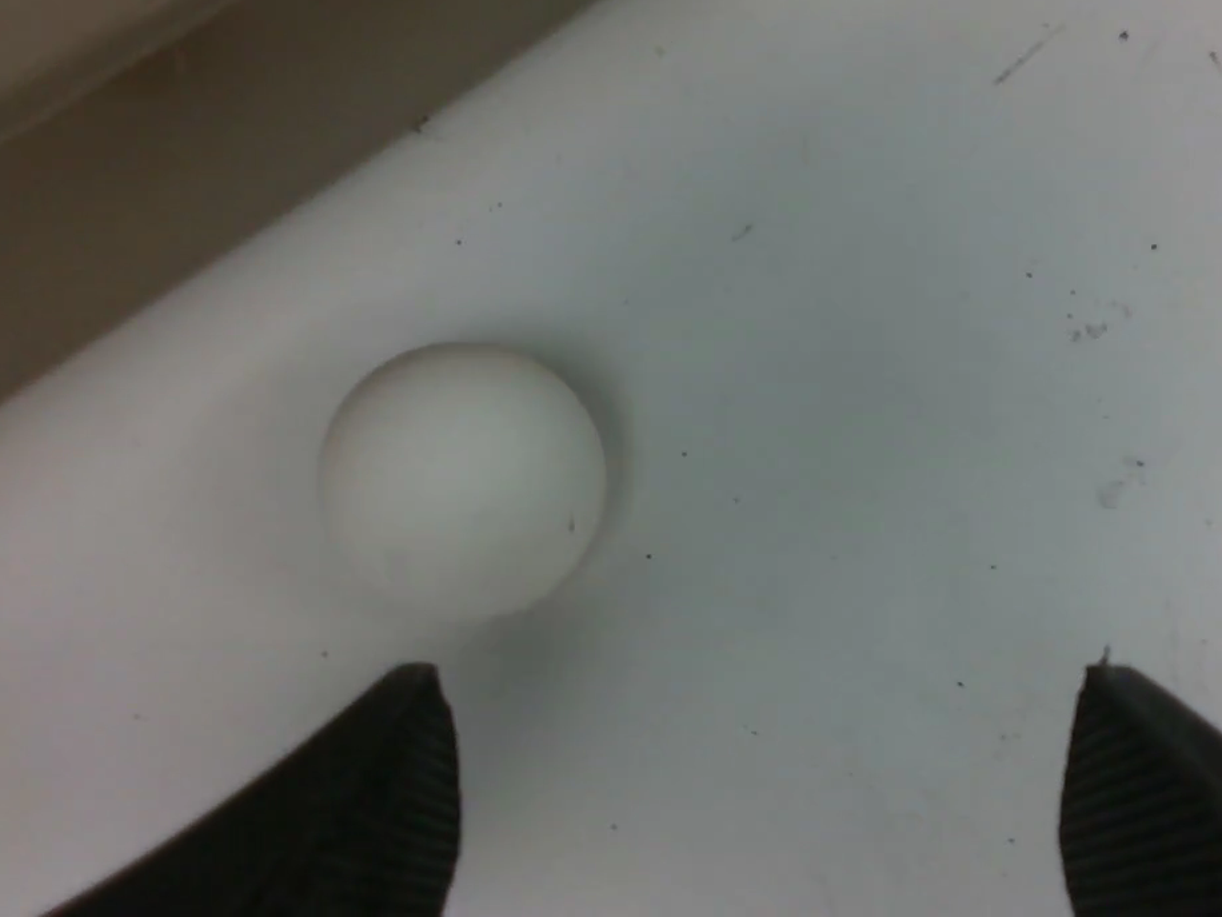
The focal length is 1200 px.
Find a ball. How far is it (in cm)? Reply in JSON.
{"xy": [464, 451], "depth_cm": 15.5}
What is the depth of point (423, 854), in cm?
10.5
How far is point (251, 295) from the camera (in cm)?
20.0
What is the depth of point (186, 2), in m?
0.118
